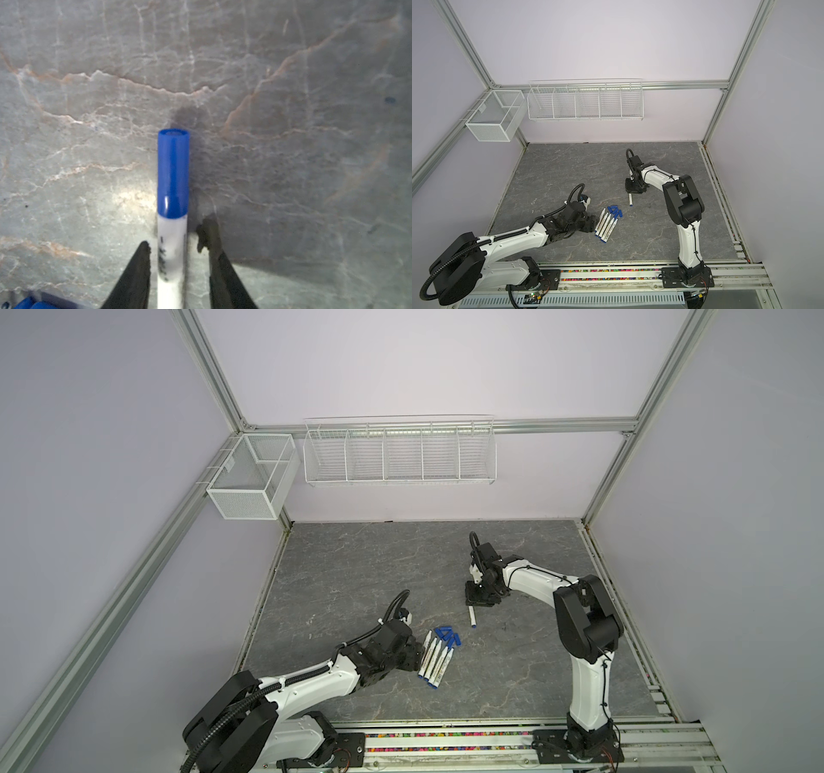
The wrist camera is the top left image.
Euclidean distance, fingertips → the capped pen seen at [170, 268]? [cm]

0.8

